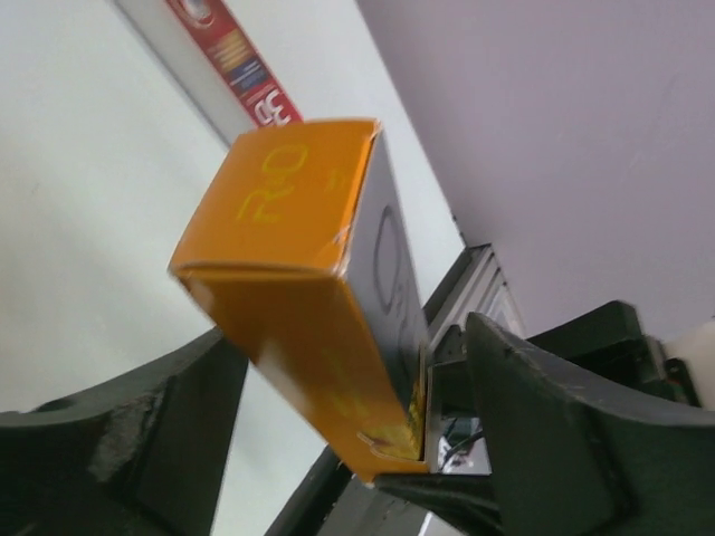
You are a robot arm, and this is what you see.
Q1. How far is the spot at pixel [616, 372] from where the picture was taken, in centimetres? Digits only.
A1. 19.7

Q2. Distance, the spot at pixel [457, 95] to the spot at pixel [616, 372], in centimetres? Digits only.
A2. 55.1

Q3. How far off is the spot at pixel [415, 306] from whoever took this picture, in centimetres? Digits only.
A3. 15.0

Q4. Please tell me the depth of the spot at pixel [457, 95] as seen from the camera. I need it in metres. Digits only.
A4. 0.652

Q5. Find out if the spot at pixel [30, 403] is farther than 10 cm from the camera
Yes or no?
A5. Yes

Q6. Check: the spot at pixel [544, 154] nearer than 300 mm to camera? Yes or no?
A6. No

